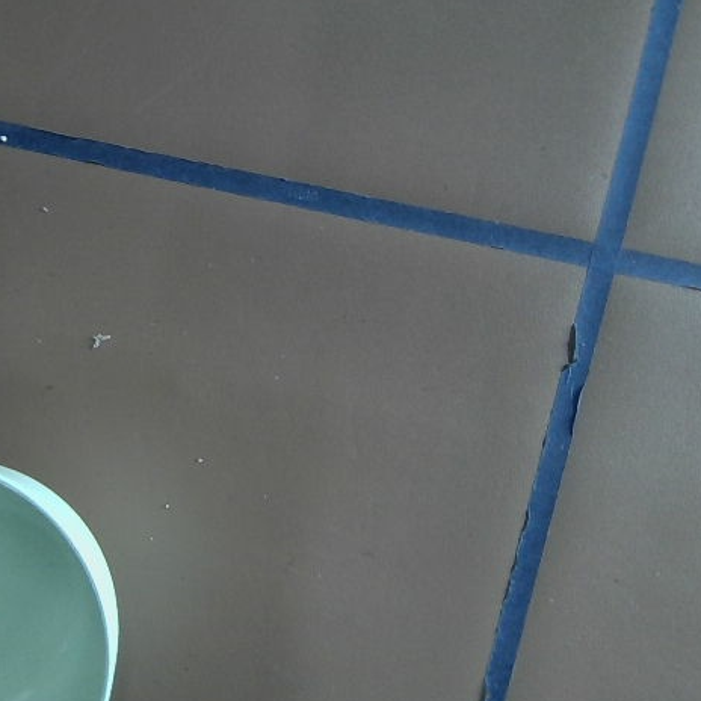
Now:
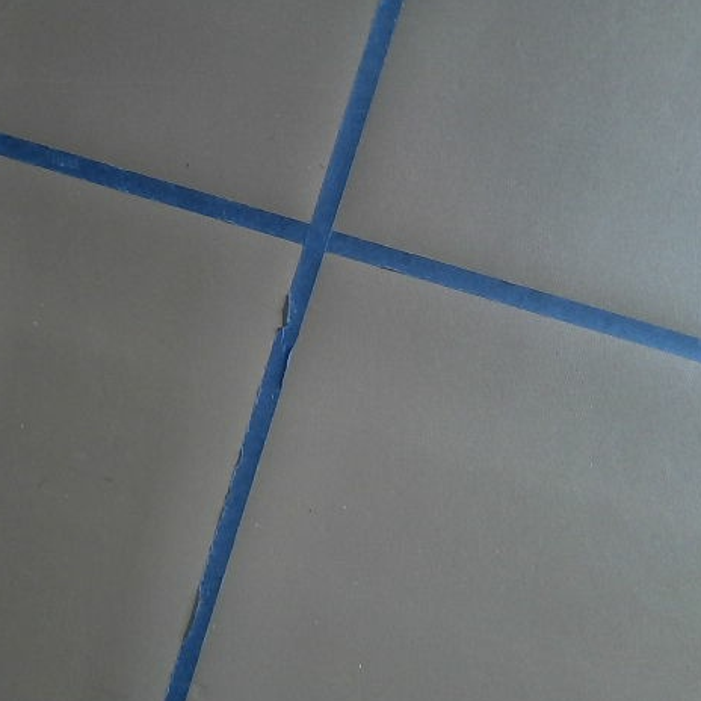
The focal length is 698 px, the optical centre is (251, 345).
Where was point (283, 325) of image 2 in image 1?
[570, 362]
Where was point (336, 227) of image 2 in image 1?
[626, 244]
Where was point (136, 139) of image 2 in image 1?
[385, 162]
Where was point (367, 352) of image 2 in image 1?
[674, 387]
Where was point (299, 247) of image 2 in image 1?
[584, 269]
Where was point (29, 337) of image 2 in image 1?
[270, 395]
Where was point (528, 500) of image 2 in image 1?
out of view
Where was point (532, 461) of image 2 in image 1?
out of view
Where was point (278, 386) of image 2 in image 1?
[568, 433]
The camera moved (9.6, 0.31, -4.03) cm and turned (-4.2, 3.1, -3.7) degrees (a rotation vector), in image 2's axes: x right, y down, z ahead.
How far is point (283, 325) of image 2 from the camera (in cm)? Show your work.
In image 1: (570, 362)
Lens distortion: small
Corrected for the turn = (570, 362) rotated by (4.2, -3.1, 3.7) degrees = (525, 330)
Shift in x = 525 - 283 = 242 px
Pixels from centre = 525 - 251 = 274 px
Depth = (focal length × move right - pixels from centre × move ahead) / shift = (698 × 9.6 - 274 × (-4.03)) / 242 = (6700.8 - (-1104.22)) / 242 = 7805.02 / 242 = 32.3 cm
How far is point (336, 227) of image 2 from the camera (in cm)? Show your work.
In image 1: (626, 244)
Lens distortion: small
Corrected for the turn = (626, 244) rotated by (4.2, -3.1, 3.7) degrees = (590, 218)
Shift in x = 590 - 336 = 254 px
Pixels from centre = 590 - 251 = 339 px
Depth = (focal length × move right - pixels from centre × move ahead) / shift = (698 × 9.6 - 339 × (-4.03)) / 254 = (6700.8 - (-1366.17)) / 254 = 8066.97 / 254 = 31.8 cm
